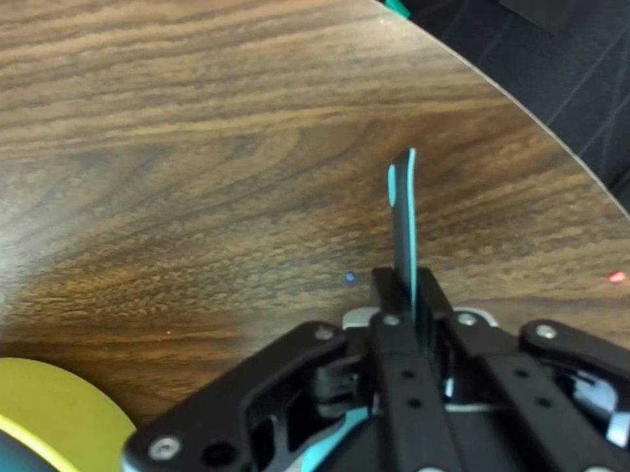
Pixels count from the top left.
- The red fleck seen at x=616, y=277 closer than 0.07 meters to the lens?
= no
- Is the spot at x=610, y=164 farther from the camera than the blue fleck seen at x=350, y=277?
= yes
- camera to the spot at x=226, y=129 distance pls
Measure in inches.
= 7.4
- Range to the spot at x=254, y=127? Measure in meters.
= 0.186
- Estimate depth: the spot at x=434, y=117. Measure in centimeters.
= 17.6
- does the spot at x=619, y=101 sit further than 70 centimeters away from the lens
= yes
